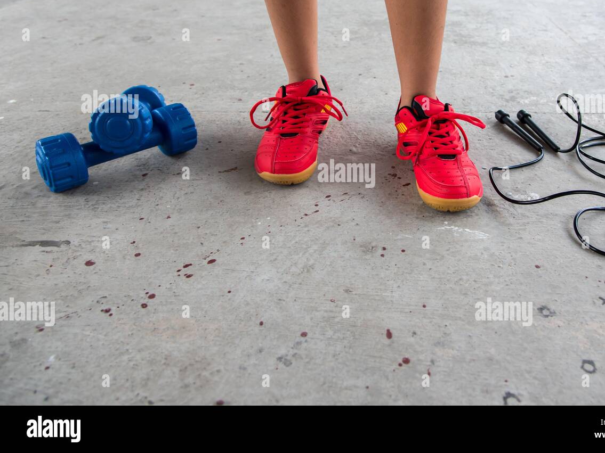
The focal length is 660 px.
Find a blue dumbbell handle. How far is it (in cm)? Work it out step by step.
Pixel: (106, 156)
Edges: (85, 157), (163, 137)
Span in the image = √((163 − 85)² + (157 − 137)²) = 81 px
Physical span ≈ 12.1 cm
Depth = focal length × physical span / span in the image = 660 × 12.1 / 81 = 98.6 cm
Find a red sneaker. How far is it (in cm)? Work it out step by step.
Pixel: (438, 153)
Edges: (415, 98), (462, 208)
Span in the image = √((462 − 415)² + (208 − 98)²) = 120 px
Physical span ≈ 17.8 cm
Depth = focal length × physical span / span in the image = 660 × 17.8 / 120 = 97.9 cm
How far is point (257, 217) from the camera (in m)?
0.930
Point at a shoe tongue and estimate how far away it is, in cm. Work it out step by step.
Pixel: (427, 111)
Edges: (420, 94), (451, 158)
Span in the image = √((451 − 420)² + (158 − 94)²) = 71 px
Physical span ≈ 10.8 cm
Depth = focal length × physical span / span in the image = 660 × 10.8 / 71 = 100.4 cm
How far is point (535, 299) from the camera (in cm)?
79.9
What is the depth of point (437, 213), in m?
0.941
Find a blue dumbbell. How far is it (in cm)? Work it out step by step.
Pixel: (117, 137)
Edges: (39, 167), (187, 109)
Span in the image = √((187 − 39)² + (167 − 109)²) = 159 px
Physical span ≈ 23.2 cm
Depth = focal length × physical span / span in the image = 660 × 23.2 / 159 = 96.3 cm
